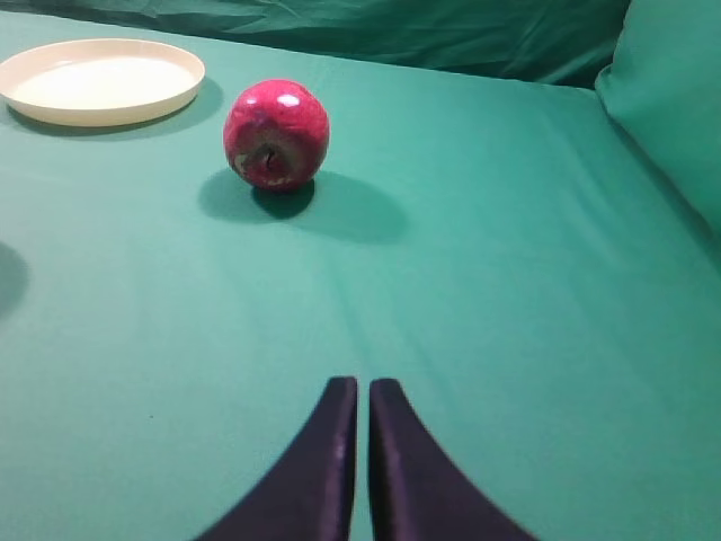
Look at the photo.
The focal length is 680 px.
**Under 30 centimeters from the camera, point <684, 158>?**
No

**Hey, which is nearer the camera, the apple located at <275, 133> or point <606, 179>?**
Comparing how far the apple located at <275, 133> and point <606, 179> are from the camera, the nearer is the apple located at <275, 133>.

**Which of these two is further from the camera: point <79, 46>, point <460, 346>?**
Ranking point <79, 46> and point <460, 346> by depth, the farther comes out as point <79, 46>.

**If I'm looking through this camera, how far away is point <666, 242>?**
From the lens, point <666, 242> is about 49.7 centimeters away.

**Checking: how far is point <472, 138> from my camera right now?**
In this image, the depth of point <472, 138> is roughly 61.3 centimeters.

**Tell me how far into the scene point <372, 61> sits, measured from the camera.**
Point <372, 61> sits 80.4 centimeters from the camera.

